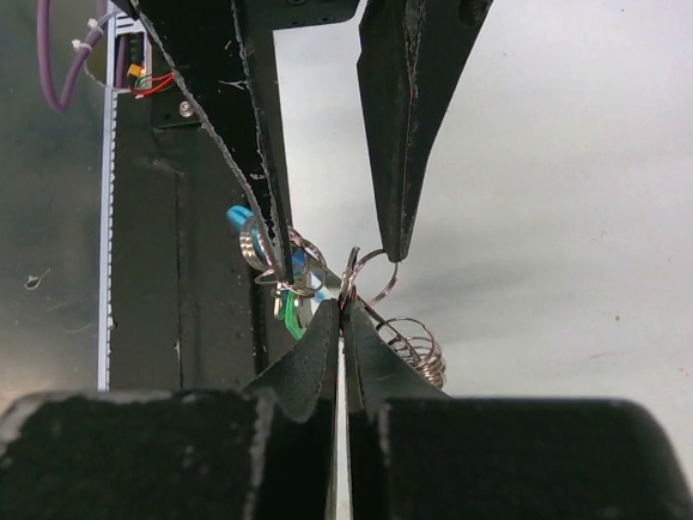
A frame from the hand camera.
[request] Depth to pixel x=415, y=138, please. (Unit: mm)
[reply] The camera is 126 millimeters from pixel x=415, y=138.
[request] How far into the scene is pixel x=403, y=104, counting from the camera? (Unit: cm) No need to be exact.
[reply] Approximately 12 centimeters.
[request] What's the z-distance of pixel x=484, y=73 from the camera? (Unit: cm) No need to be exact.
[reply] It's 43 centimeters away.
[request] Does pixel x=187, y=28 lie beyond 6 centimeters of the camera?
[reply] yes
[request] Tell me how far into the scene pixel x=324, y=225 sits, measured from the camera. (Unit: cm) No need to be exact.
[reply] Looks like 40 centimeters.
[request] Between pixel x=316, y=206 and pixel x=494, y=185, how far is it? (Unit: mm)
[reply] My estimate is 154 millimeters.
